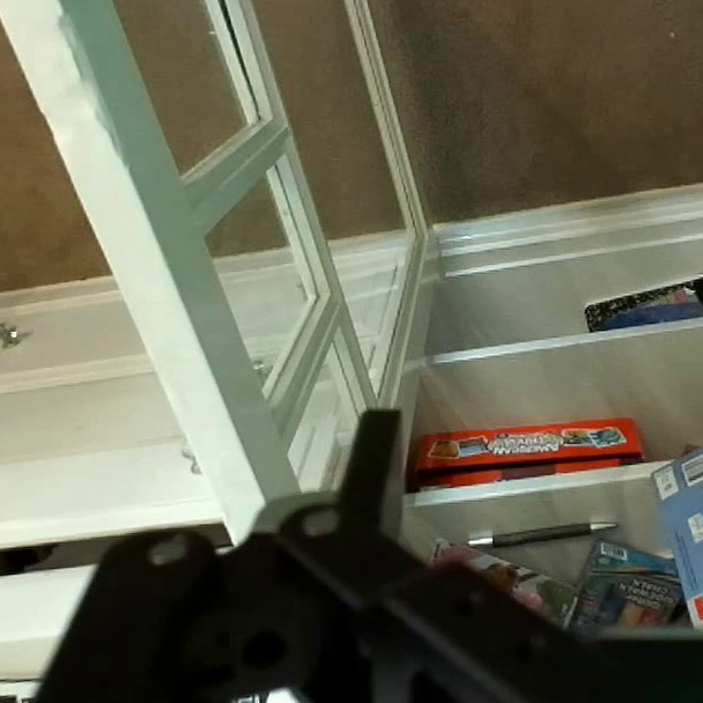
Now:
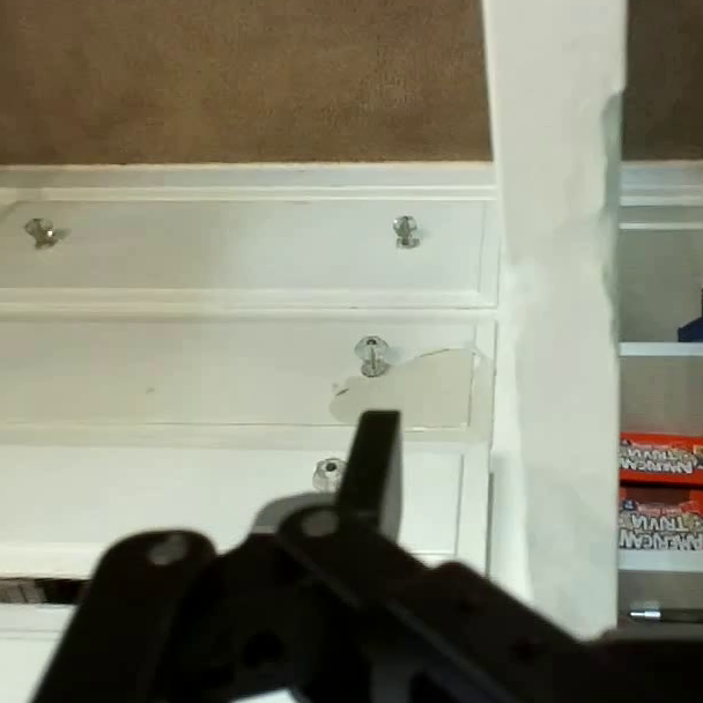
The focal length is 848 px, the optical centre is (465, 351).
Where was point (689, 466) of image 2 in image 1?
[556, 445]
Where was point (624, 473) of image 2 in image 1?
[497, 455]
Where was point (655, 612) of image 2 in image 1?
[488, 538]
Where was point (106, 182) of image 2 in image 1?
[68, 293]
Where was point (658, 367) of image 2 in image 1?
[516, 363]
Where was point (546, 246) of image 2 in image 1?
[70, 111]
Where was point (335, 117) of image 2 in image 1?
[253, 212]
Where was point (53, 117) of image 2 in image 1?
[21, 247]
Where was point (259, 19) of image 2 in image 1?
[178, 141]
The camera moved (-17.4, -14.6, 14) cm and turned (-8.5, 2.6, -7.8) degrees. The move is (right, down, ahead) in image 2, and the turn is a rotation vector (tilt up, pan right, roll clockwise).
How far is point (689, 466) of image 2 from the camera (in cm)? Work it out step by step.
In image 1: (556, 445)
Lens distortion: small
Corrected for the turn = (556, 445) rotated by (8.5, -2.6, 7.8) degrees = (512, 328)
Disparity in x = 512 - 689 = -177 px
Pixels from centre = 512 - 465 = 47 px
Depth = (focal length × move right - pixels from centre × move ahead) / disparity = (848 × (-17.4) - 47 × 14) / (-177) = (-14755.2 - 658) / (-177) = -15413.2 / (-177) = 87.1 cm
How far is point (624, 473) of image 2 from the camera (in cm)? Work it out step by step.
In image 1: (497, 455)
Lens distortion: small
Corrected for the turn = (497, 455) rotated by (8.5, -2.6, 7.8) degrees = (453, 330)
Disparity in x = 453 - 624 = -171 px
Pixels from centre = 453 - 465 = -12 px
Depth = (focal length × move right - pixels from centre × move ahead) / disparity = (848 × (-17.4) - (-12) × 14) / (-171) = (-14755.2 - (-168)) / (-171) = -14587.2 / (-171) = 85.3 cm
